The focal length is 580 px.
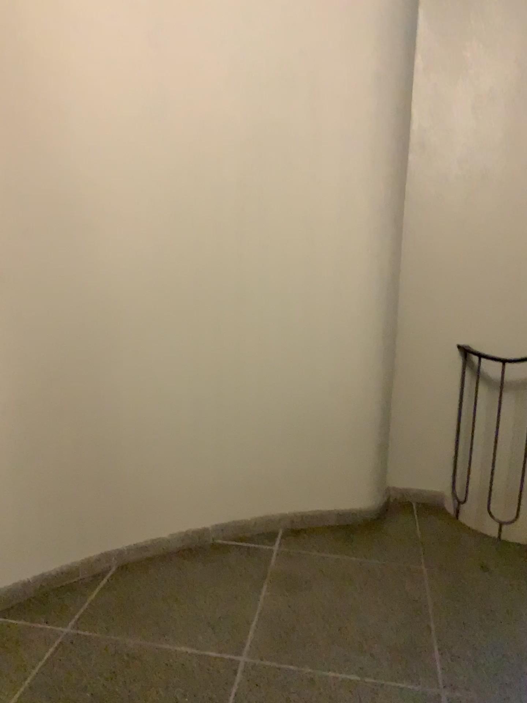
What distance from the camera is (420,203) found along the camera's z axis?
2.97 m

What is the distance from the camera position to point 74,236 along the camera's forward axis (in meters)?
2.24

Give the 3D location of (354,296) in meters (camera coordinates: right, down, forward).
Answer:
(0.44, -0.23, 2.79)

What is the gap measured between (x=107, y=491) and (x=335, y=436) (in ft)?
3.69

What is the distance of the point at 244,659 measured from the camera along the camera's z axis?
79.7 inches

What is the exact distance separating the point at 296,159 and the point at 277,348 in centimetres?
86

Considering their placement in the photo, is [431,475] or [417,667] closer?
[417,667]

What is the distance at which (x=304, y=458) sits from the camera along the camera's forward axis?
291 centimetres

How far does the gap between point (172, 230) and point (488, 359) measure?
1.77 metres

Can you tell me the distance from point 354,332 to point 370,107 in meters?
1.03

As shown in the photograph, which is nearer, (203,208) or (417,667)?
(417,667)

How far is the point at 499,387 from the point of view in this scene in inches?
121

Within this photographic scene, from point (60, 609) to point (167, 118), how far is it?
1.98m

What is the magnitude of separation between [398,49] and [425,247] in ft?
3.09

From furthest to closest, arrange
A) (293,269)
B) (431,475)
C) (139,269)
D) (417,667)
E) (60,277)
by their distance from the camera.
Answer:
(431,475) → (293,269) → (139,269) → (60,277) → (417,667)

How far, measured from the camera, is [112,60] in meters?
2.19

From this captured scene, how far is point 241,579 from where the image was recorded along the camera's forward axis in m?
2.48

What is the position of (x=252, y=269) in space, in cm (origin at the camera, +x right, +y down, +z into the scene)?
(-4, -34, 263)

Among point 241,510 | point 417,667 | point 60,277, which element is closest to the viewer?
point 417,667

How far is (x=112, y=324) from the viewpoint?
7.87 ft

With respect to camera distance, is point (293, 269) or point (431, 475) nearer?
point (293, 269)

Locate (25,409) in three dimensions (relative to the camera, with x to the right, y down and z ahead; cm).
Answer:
(-92, 25, 224)

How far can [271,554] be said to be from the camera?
266 cm
